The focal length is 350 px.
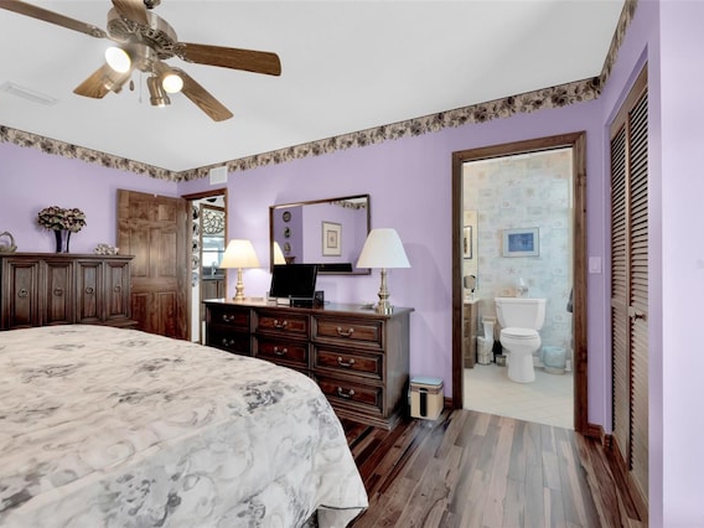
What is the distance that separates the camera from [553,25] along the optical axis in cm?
183

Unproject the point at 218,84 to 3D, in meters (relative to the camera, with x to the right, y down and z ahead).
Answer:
(-0.90, -1.21, 2.34)

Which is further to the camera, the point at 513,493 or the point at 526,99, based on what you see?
the point at 526,99

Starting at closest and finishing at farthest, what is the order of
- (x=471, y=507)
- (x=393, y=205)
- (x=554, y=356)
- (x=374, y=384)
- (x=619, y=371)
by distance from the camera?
1. (x=471, y=507)
2. (x=619, y=371)
3. (x=374, y=384)
4. (x=393, y=205)
5. (x=554, y=356)

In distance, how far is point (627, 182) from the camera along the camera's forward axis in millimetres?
1808

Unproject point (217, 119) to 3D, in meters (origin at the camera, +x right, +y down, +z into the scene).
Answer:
(-0.80, -0.86, 2.07)

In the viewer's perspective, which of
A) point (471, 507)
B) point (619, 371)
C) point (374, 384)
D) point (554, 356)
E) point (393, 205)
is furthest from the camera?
point (554, 356)

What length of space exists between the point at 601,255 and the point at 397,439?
182cm

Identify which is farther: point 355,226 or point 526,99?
point 355,226

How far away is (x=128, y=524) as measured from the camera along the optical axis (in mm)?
699

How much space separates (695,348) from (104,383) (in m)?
1.97

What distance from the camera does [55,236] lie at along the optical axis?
3.38m

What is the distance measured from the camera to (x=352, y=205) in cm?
323

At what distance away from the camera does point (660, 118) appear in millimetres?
1272

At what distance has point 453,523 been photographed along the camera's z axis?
158 cm

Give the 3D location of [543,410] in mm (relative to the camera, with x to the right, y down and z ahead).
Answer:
(1525, 1172, 2838)

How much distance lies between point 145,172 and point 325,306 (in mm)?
2964

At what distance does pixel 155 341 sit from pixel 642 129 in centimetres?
246

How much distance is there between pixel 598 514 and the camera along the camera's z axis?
1.65 meters

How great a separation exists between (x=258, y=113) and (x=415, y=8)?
1.54m

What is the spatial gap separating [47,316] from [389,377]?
291cm

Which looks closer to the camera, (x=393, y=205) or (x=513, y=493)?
(x=513, y=493)

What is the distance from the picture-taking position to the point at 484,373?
386 cm
